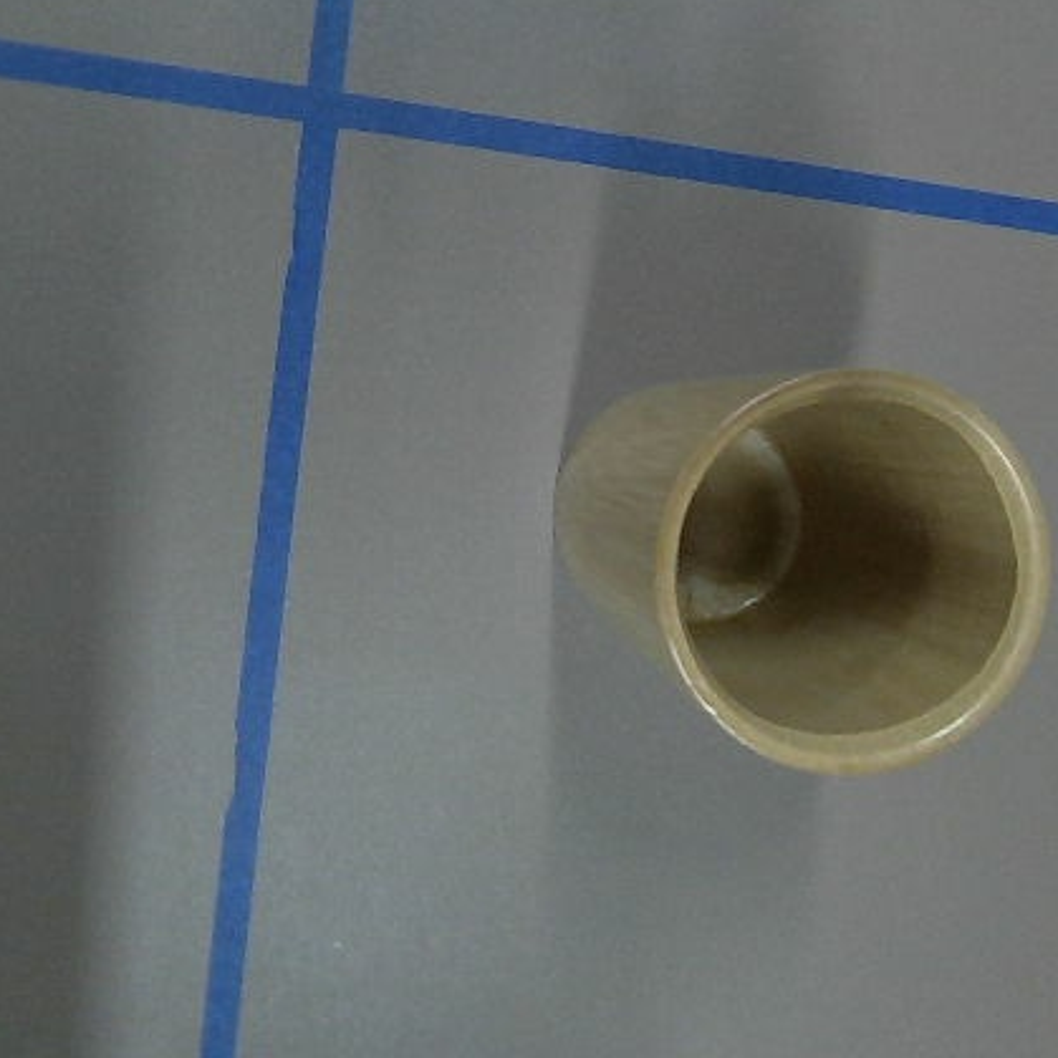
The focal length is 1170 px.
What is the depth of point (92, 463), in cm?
32.9
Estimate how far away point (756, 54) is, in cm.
35.4
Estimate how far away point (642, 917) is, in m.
0.361
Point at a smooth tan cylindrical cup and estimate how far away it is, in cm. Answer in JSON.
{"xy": [821, 541], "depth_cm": 34.0}
